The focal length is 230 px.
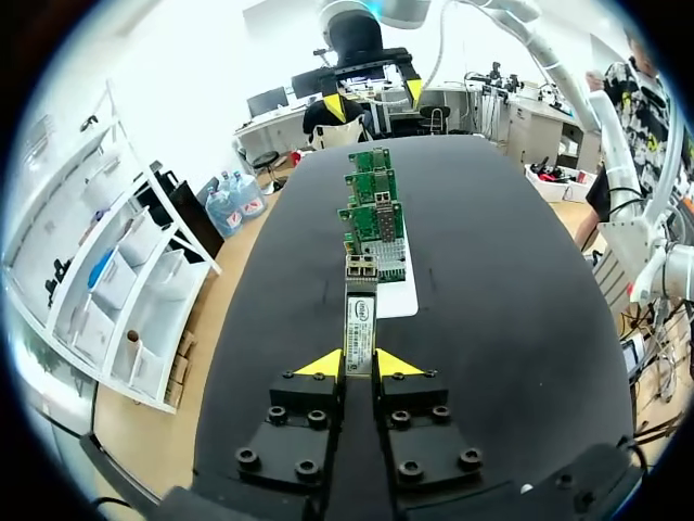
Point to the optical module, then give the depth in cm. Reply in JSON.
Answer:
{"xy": [361, 326], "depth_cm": 10.6}

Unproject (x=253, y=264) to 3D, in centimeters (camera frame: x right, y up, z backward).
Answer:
(-21.1, 0.3, -42.8)

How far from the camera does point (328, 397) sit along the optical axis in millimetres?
76

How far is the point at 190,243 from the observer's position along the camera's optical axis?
134.9 cm

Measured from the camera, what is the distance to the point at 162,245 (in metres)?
1.041

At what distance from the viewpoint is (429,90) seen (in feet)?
6.125

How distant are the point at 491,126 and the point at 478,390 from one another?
2.853 m

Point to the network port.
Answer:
(361, 265)

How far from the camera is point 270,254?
437 millimetres

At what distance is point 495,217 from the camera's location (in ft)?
1.268

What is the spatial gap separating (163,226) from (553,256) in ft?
6.451

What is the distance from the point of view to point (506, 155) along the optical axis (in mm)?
1758

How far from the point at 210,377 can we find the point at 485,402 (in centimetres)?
39.2

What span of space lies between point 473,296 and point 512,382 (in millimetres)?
136

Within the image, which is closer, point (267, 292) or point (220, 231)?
point (267, 292)

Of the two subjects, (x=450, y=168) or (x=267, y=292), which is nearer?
(x=267, y=292)

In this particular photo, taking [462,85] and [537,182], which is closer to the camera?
[537,182]

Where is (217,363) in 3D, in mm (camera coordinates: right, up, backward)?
(-227, -158, -294)

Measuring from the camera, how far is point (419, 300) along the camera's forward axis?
12.24 inches
